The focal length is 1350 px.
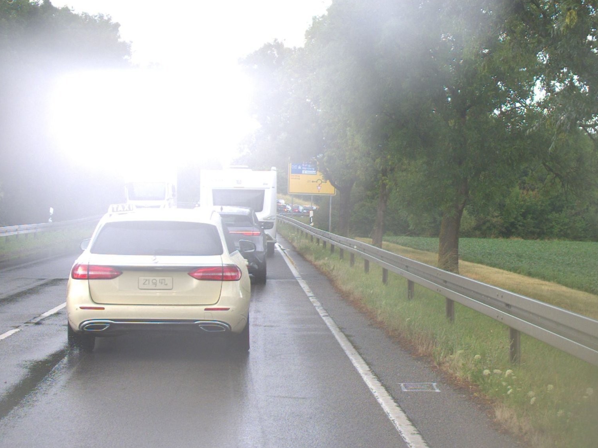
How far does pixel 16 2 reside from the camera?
2181 inches

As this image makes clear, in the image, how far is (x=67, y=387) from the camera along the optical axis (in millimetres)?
11066

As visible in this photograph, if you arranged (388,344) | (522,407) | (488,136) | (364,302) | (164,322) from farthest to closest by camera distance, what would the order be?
(488,136), (364,302), (388,344), (164,322), (522,407)

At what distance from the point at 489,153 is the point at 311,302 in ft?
47.0

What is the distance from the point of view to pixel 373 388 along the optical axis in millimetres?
10944

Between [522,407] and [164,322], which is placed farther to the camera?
[164,322]

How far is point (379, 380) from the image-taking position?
11654 millimetres

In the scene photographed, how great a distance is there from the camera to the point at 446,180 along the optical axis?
3428cm

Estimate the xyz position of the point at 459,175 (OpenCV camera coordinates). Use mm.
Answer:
(4067, -1211, 34258)

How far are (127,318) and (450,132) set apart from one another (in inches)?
851

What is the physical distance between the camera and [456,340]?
44.6 feet

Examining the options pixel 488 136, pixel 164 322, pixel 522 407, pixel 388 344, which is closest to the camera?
pixel 522 407

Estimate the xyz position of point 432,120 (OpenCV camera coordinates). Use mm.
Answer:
(3657, -2829, 37106)

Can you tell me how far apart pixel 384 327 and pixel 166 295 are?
4.75m

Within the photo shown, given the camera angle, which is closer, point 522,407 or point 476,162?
point 522,407

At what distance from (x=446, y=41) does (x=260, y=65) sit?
142ft

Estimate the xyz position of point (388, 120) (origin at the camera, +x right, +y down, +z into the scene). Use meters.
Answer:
(2.47, -2.82, 36.99)

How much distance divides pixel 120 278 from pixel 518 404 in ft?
14.7

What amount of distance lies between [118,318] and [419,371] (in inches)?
111

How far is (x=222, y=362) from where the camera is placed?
41.8 ft

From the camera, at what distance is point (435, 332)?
14762 millimetres

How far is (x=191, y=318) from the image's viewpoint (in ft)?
41.3

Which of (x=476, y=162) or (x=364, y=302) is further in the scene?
(x=476, y=162)
